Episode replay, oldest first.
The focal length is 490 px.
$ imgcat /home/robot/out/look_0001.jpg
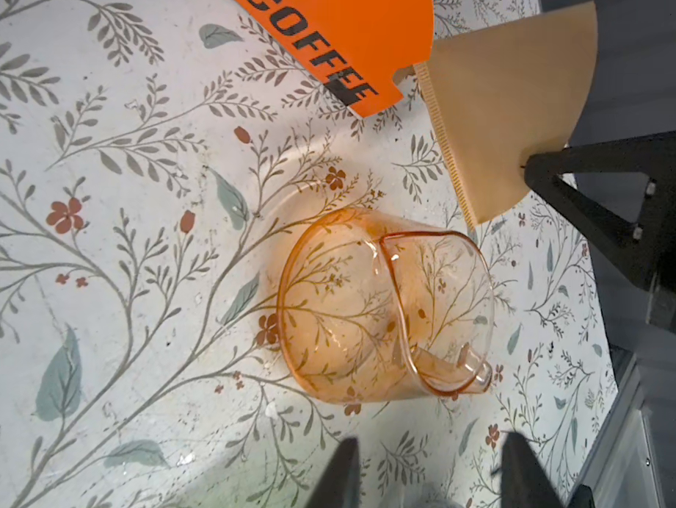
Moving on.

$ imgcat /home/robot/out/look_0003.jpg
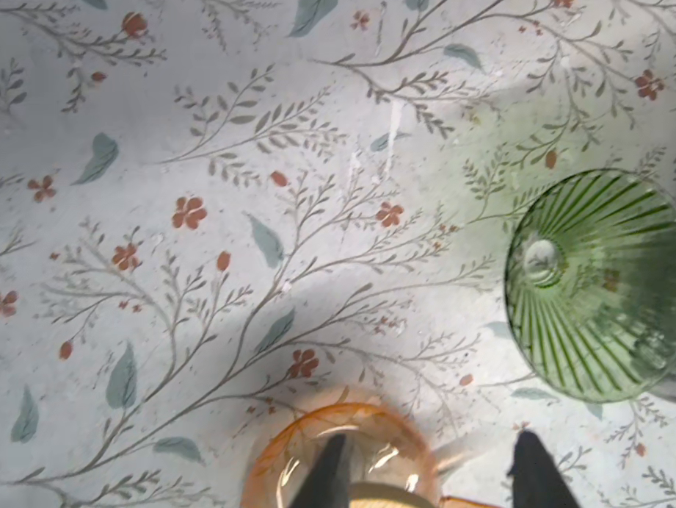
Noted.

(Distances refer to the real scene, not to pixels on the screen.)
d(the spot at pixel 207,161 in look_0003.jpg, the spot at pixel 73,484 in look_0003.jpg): 6.4 in
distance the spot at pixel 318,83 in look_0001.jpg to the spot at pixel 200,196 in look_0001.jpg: 3.8 in
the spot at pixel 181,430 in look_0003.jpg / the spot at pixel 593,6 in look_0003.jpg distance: 12.7 in
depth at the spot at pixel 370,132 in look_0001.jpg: 12.8 in
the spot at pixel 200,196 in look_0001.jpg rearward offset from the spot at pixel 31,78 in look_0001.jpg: 1.7 in
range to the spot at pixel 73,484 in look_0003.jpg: 11.5 in
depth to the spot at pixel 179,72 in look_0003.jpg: 10.5 in
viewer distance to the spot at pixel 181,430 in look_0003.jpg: 11.4 in
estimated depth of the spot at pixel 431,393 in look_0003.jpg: 11.4 in
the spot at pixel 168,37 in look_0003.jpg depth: 10.4 in
